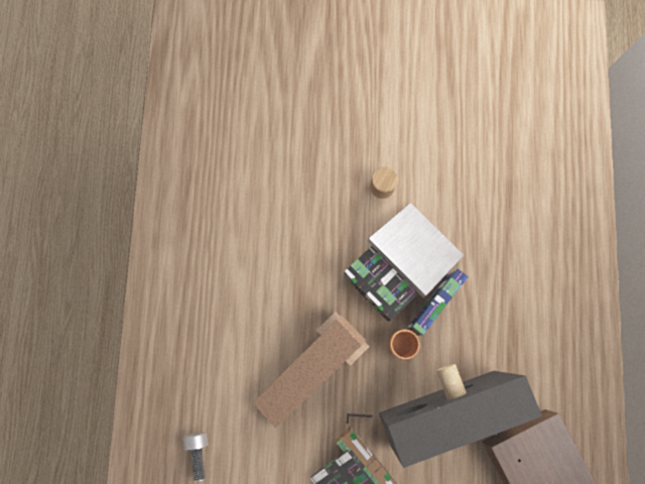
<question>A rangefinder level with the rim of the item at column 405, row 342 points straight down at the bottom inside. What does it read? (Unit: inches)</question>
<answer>approximately 2.3in</answer>
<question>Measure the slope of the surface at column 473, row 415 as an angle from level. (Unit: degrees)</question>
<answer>approximately 0 deg</answer>
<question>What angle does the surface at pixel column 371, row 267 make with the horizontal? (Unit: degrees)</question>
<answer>approximately 0 deg</answer>
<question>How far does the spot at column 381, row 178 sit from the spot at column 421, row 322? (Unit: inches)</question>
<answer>approximately 9.7in</answer>
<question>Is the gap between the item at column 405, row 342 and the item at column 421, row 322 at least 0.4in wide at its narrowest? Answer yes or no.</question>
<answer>no</answer>
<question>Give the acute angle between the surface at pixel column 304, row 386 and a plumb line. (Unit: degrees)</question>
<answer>approximately 68 deg</answer>
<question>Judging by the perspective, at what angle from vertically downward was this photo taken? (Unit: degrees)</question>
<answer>approximately 10 deg</answer>
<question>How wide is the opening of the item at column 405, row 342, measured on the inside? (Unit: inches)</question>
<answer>approximately 1.6in</answer>
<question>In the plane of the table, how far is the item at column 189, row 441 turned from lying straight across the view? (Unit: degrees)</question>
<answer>approximately 81 deg</answer>
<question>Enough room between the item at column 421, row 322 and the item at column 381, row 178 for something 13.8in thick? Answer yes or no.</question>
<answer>no</answer>
